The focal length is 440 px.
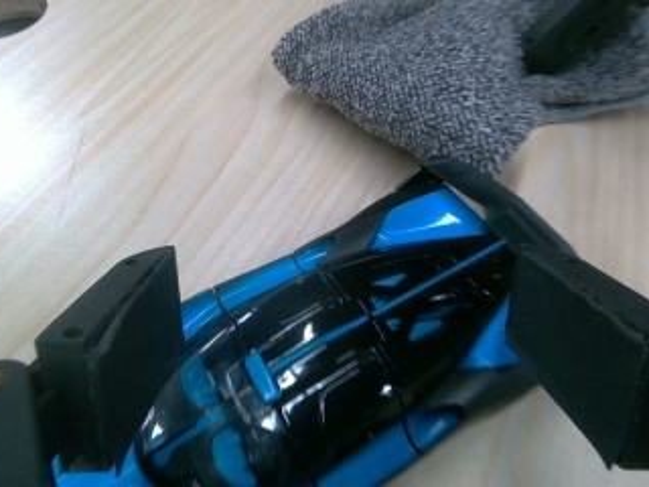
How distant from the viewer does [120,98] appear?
187mm

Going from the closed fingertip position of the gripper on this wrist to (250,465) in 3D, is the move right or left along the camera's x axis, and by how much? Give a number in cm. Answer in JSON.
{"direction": "left", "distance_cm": 2.0}

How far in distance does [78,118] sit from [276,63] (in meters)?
0.087

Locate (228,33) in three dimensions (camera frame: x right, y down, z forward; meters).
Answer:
(-0.048, -0.104, 0.216)

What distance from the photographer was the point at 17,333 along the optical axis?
13.1 cm

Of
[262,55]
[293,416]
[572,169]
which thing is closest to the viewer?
[293,416]

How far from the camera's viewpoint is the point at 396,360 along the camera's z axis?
0.341ft

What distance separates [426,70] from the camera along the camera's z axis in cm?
17.0

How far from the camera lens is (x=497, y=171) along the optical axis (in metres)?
0.152

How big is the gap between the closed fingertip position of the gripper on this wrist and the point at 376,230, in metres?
0.021

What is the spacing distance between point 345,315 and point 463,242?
0.043 meters

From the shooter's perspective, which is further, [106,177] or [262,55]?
[262,55]

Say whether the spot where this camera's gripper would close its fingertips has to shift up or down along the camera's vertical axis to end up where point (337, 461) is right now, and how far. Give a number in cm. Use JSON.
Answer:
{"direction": "down", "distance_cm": 4.1}

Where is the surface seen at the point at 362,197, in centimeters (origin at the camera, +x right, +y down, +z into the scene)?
(1.4, -1.7, 16.9)

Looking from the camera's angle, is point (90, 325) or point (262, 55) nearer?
point (90, 325)

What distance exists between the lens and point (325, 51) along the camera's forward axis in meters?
0.180

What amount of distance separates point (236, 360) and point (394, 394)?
0.037 meters

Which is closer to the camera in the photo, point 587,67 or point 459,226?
point 459,226

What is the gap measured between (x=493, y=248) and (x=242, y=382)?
0.077 meters

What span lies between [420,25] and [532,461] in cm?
16.8

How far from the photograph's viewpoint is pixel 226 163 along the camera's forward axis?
17.3cm

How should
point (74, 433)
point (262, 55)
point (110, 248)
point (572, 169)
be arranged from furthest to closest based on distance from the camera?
point (262, 55)
point (572, 169)
point (110, 248)
point (74, 433)

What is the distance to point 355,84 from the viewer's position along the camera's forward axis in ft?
0.562

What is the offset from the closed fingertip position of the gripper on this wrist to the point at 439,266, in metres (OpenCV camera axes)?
(0.027, -0.001, 0.006)

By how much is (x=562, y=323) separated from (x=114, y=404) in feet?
0.246

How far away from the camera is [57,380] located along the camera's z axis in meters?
0.061

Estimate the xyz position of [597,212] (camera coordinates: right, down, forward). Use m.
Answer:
(0.105, -0.012, 0.174)
